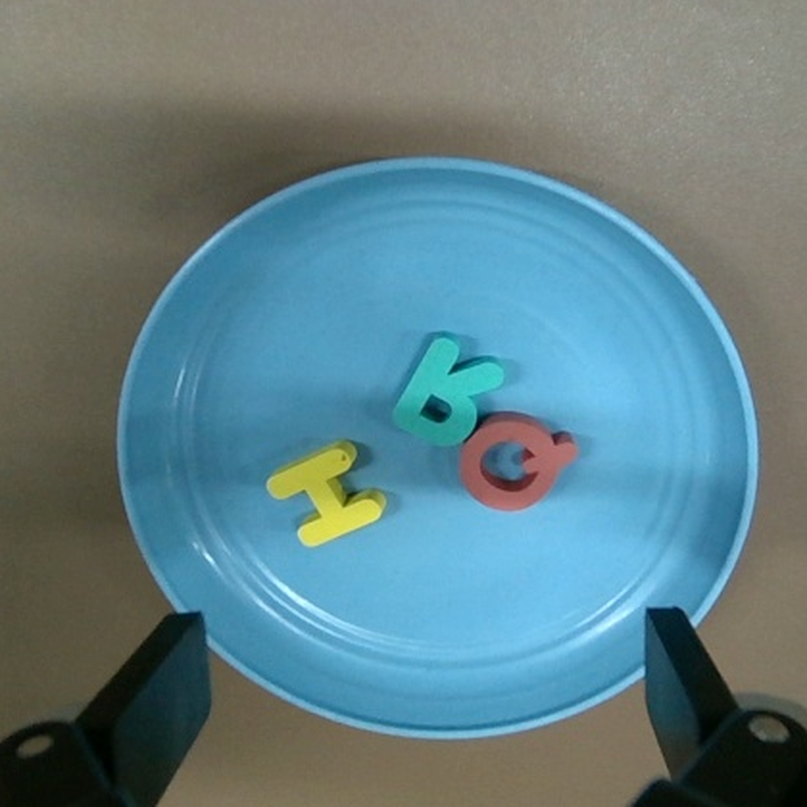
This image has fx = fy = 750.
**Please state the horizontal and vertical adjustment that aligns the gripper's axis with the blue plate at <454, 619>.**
Shift 0.1 inches right and 1.9 inches down.

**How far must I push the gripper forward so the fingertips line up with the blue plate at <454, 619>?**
Close to 3.8 inches.

